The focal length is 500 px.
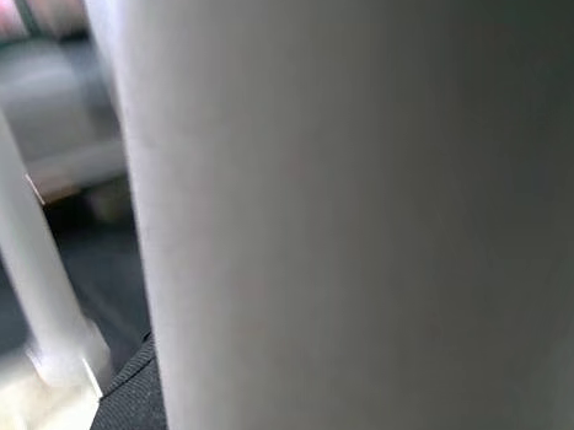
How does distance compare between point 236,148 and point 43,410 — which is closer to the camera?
point 236,148

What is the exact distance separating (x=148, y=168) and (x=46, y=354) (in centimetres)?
34.7

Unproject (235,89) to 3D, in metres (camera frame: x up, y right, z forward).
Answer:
(0.010, -0.004, 0.040)

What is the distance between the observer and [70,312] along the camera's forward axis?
346 mm

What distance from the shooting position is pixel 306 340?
47mm

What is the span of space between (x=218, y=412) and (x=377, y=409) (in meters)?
0.02

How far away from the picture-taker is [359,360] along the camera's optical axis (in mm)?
47

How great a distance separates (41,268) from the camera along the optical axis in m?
0.33

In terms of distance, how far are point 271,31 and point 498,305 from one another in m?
0.03

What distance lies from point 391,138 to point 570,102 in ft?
0.04

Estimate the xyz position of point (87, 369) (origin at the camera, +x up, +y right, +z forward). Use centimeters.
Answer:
(-10.8, -14.1, 33.5)

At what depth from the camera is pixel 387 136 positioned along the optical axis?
39 mm

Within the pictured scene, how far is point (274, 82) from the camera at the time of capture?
3.9 centimetres

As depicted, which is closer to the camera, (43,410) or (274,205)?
(274,205)

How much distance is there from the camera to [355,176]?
41 mm

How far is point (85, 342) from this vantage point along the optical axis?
13.82 inches

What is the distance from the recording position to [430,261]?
4.3 cm

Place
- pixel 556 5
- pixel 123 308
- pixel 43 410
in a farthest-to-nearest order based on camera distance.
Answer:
pixel 123 308, pixel 43 410, pixel 556 5

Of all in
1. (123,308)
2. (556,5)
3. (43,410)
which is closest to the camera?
(556,5)

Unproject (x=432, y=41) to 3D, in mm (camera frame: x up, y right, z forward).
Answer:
(13, 10, 37)

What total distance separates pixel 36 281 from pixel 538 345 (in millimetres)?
344
